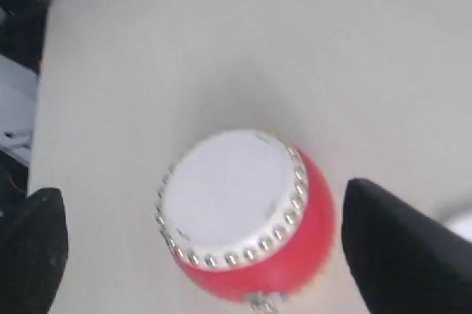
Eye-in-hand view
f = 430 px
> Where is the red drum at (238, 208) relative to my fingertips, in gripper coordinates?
right: 30 millimeters / down: 110 millimeters / forward: 159 millimeters
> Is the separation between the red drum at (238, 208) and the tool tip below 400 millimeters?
yes
